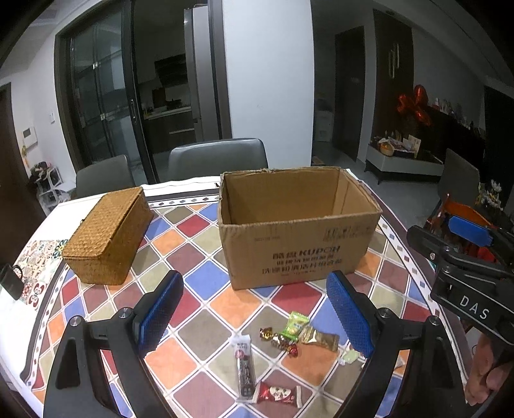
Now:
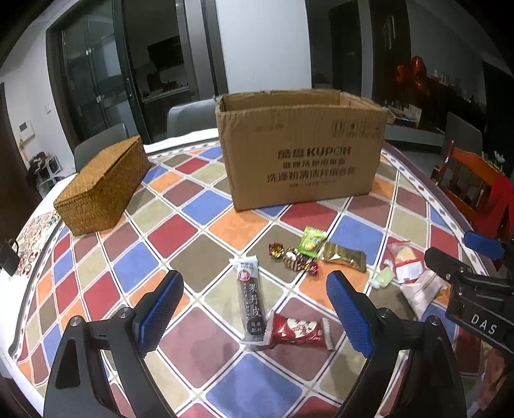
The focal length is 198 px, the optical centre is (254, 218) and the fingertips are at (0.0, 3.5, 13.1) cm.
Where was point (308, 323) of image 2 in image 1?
[285, 391]
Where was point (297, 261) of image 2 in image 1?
[281, 344]
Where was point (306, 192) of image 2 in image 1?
[296, 277]
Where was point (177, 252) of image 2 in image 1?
[184, 323]
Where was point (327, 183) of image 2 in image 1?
[315, 271]
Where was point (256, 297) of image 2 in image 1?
[248, 370]
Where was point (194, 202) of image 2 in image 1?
[196, 273]
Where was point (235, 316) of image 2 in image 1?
[232, 381]
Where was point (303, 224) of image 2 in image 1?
[290, 307]
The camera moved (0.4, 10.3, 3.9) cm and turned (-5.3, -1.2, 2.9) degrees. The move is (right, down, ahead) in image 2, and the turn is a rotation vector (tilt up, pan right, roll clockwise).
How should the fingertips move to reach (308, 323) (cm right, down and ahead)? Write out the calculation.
In image 1: (285, 391)
Lens distortion: too large to triangulate
Depth by eye ~ 15.4 cm
Right of the camera ~ 4.8 cm
Down from the camera ~ 9.3 cm
From the fingertips = (right, down, depth) - fingertips = (4.8, 9.3, 15.4) - (0.0, 3.5, 13.1) = (4.8, 5.8, 2.3) cm
Is that point where the fingertips would close? no
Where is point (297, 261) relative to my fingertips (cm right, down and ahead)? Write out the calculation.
In image 1: (281, 344)
Lens distortion: too large to triangulate
Depth by eye ~ 20.7 cm
Right of the camera ~ 4.7 cm
Down from the camera ~ 4.6 cm
From the fingertips = (right, down, depth) - fingertips = (4.7, 4.6, 20.7) - (0.0, 3.5, 13.1) = (4.7, 1.1, 7.6) cm
Is that point where the fingertips would close? no
